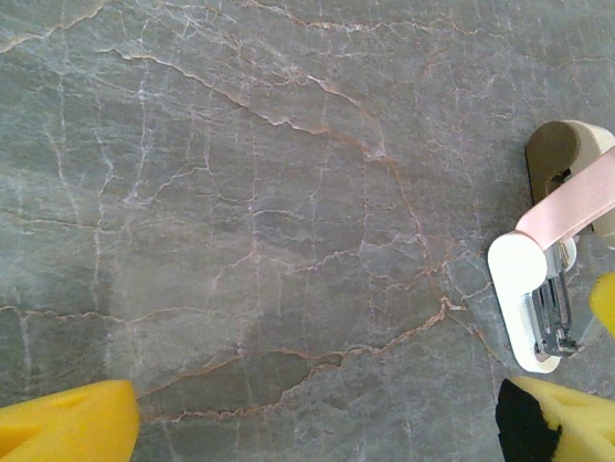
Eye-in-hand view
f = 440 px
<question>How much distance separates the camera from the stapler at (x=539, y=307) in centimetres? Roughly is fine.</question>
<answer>19 cm</answer>
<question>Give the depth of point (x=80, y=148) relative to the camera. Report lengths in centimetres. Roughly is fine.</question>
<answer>12 cm</answer>
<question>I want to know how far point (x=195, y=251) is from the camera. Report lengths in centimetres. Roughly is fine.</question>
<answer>13 cm</answer>
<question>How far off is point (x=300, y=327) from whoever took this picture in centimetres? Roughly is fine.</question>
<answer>14 cm</answer>
